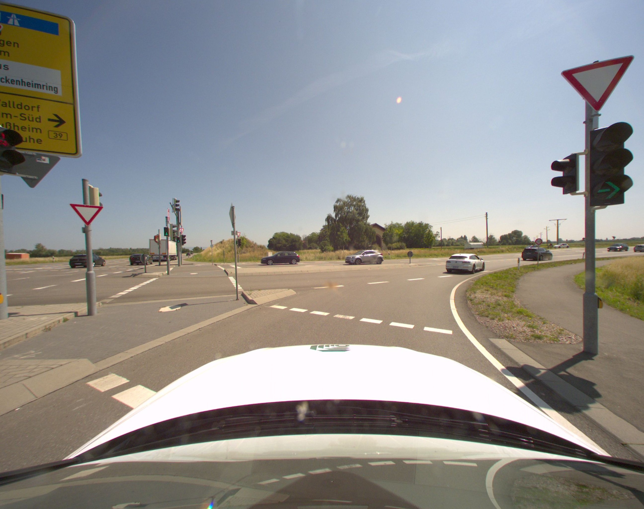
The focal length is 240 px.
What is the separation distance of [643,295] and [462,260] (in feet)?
26.1

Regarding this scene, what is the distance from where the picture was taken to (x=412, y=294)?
910 centimetres

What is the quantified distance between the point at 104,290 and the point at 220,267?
42.8ft

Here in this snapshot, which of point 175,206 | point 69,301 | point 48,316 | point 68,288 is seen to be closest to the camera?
point 48,316

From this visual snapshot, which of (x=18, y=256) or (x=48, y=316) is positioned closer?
(x=48, y=316)

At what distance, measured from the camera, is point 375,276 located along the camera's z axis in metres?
15.1

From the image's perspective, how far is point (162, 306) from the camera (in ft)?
22.6

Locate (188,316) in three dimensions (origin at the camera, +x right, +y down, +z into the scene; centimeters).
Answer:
(-329, 150, 577)

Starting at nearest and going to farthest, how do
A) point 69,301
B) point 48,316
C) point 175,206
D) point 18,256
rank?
1. point 48,316
2. point 69,301
3. point 175,206
4. point 18,256

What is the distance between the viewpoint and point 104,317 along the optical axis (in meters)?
5.85

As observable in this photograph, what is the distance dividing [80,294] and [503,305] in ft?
47.6

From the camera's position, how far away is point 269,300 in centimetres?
763

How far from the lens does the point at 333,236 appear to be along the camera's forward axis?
64.9m

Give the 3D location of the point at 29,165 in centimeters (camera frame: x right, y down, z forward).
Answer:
(-431, -125, 350)

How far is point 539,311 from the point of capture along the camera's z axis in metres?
7.06

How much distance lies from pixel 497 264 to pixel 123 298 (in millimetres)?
30504

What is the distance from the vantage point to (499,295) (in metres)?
9.51

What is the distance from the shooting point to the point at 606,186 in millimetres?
3586

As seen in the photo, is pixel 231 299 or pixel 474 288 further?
pixel 474 288

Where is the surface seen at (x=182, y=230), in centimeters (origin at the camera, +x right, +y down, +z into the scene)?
(-1753, -272, 2945)

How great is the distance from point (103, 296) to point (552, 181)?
12.8 meters

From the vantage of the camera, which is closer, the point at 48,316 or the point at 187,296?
the point at 48,316

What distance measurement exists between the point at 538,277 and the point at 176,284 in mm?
22392
